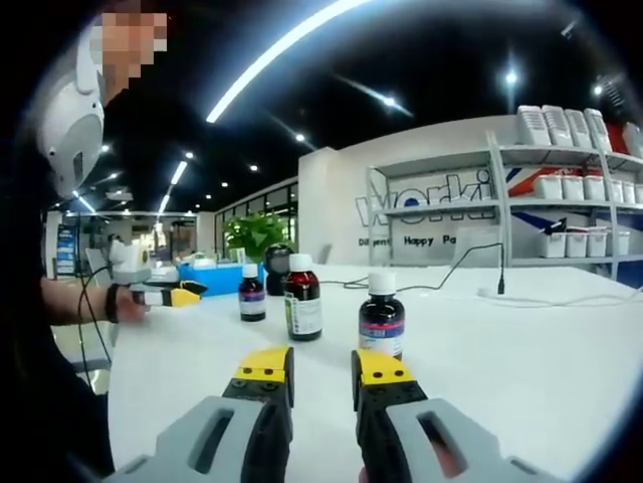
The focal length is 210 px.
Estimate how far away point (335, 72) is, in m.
1.802
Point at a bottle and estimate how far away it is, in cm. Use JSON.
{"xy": [302, 284], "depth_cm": 26.4}
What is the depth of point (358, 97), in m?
2.216
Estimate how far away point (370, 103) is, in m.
2.312
